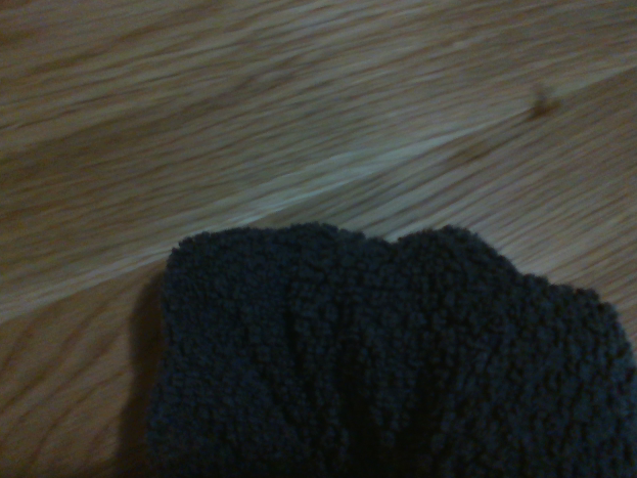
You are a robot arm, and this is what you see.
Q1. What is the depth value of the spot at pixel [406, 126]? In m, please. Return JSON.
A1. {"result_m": 0.209}

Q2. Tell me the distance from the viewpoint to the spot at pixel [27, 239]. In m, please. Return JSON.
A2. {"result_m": 0.186}

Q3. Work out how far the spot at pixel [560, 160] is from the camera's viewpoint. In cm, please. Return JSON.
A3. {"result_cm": 21.3}

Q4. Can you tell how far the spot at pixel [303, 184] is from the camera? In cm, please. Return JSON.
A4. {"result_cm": 20.0}

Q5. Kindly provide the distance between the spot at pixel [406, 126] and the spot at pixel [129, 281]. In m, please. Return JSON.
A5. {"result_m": 0.103}

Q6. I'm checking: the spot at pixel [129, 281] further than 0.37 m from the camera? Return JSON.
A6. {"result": false}

